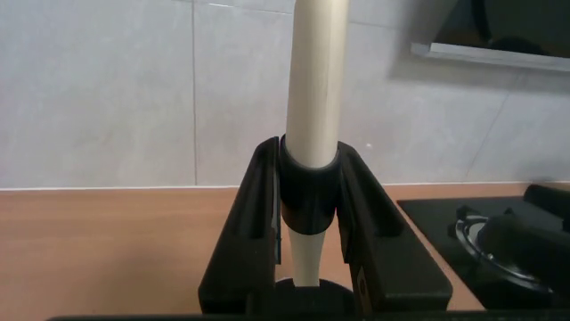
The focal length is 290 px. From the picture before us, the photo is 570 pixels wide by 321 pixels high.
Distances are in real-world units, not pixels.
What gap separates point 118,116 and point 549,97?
115.8 centimetres

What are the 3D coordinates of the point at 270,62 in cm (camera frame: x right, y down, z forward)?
(-3.1, -21.2, 60.8)

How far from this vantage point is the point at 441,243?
678 millimetres

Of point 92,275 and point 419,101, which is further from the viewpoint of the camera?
point 419,101

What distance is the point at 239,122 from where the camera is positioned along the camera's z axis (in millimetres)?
666

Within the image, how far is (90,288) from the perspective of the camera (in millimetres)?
431

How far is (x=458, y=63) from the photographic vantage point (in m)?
0.712

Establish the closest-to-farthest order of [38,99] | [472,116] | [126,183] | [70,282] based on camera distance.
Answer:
[70,282]
[38,99]
[126,183]
[472,116]

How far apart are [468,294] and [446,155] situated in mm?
472

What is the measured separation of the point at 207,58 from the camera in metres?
0.574

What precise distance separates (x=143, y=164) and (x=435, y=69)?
2.417ft

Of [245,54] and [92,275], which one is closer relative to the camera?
[92,275]

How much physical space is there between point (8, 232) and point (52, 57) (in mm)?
313

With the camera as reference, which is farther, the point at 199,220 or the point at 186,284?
the point at 199,220

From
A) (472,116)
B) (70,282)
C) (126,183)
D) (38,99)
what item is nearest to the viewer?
(70,282)

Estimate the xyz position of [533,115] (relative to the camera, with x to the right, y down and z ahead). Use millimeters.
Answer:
(765, -148, 879)

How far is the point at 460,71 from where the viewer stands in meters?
0.730

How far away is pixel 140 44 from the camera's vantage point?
0.533 metres

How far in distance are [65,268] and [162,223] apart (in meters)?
0.169

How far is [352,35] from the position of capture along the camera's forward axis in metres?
0.616

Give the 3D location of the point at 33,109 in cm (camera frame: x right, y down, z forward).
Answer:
(-48.8, -10.6, 55.2)

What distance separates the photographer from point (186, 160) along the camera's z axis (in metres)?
0.692

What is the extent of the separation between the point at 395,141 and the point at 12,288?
2.779ft
